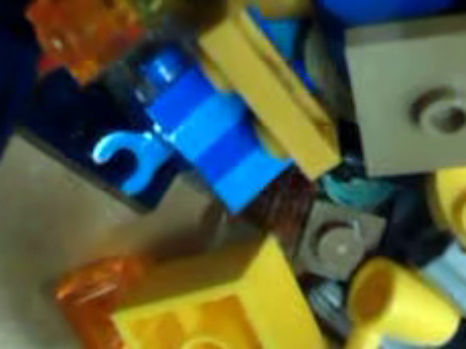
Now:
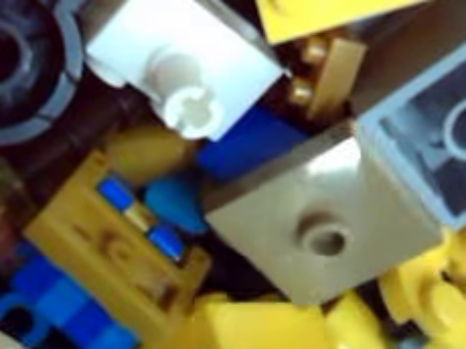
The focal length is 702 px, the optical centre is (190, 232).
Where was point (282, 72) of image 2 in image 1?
out of view
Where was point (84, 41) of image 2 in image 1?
out of view
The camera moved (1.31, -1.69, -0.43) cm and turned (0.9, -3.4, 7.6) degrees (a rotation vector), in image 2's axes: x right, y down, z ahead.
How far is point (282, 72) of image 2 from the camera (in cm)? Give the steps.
Same point in image 1: out of view, so can't triangulate
Estimated depth ~ 7.5 cm
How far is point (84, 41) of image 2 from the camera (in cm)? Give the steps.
Same point in image 1: out of view, so can't triangulate
Estimated depth ~ 7.4 cm
